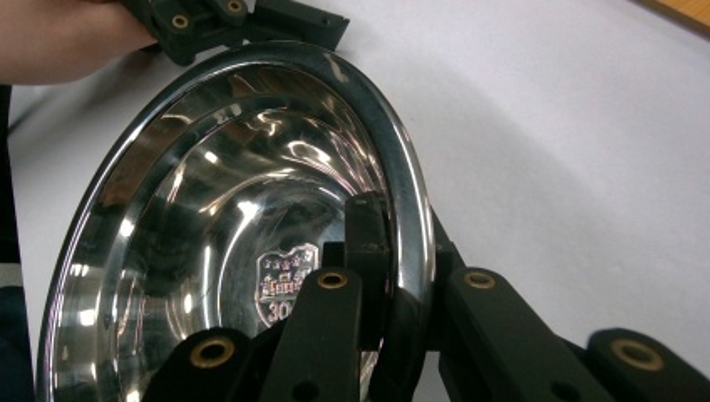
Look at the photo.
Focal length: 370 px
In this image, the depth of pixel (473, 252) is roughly 124 millimetres.
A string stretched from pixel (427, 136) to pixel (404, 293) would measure 84 millimetres.
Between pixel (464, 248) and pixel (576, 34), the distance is 88 millimetres.
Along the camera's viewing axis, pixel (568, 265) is 112 millimetres out.
